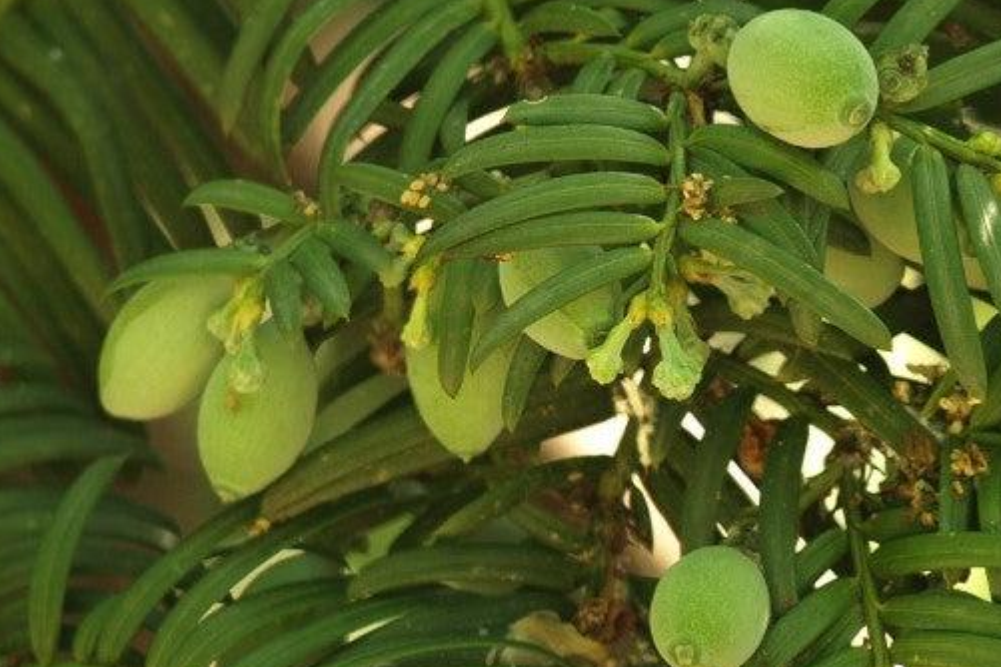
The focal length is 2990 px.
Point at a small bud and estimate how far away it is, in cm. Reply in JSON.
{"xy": [676, 350], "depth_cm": 34.0}
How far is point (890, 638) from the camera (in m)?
0.366
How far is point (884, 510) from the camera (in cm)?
38.0
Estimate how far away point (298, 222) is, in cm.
38.2
